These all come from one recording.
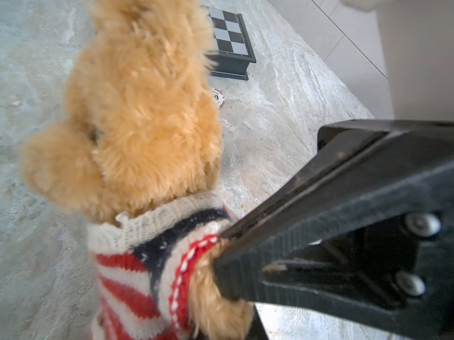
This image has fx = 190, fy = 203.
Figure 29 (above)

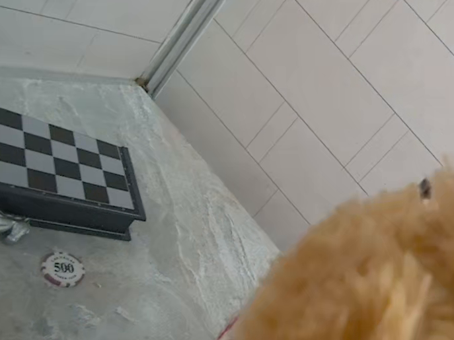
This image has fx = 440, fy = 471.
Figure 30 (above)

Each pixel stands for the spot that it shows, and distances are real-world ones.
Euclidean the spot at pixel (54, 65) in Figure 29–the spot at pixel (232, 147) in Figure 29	11 inches.
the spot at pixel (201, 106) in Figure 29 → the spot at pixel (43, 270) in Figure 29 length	9 inches.
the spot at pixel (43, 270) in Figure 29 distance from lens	7 inches.
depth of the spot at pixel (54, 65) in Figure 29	11 inches.
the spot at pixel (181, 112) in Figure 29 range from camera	3 inches.
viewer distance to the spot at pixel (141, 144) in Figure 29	3 inches.
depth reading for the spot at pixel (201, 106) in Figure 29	4 inches.
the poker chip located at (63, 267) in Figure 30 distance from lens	21 inches.
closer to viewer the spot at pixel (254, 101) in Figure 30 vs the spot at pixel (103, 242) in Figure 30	The spot at pixel (103, 242) in Figure 30.
